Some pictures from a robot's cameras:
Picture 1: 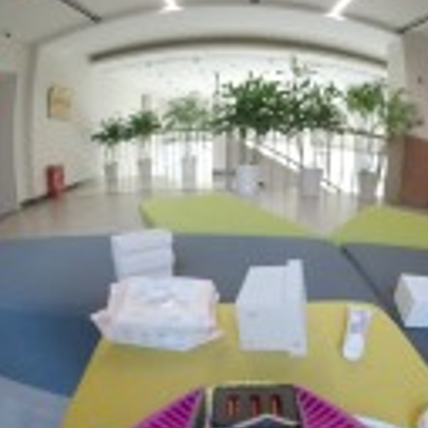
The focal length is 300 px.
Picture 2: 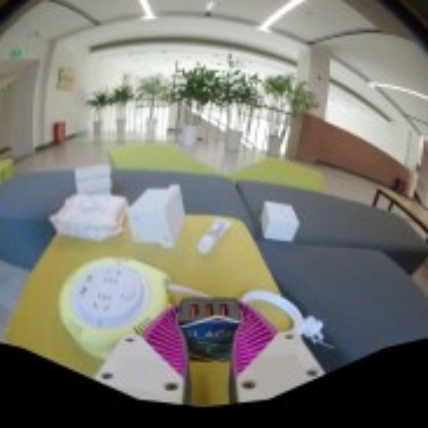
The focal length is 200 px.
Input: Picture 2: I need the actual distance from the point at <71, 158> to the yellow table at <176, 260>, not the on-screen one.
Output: roughly 3.35 metres
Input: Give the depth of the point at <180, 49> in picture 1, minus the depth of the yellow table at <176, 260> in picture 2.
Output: 4.96 metres
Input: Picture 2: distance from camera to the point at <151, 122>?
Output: roughly 4.89 metres
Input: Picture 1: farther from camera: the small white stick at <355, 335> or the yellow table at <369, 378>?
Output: the small white stick
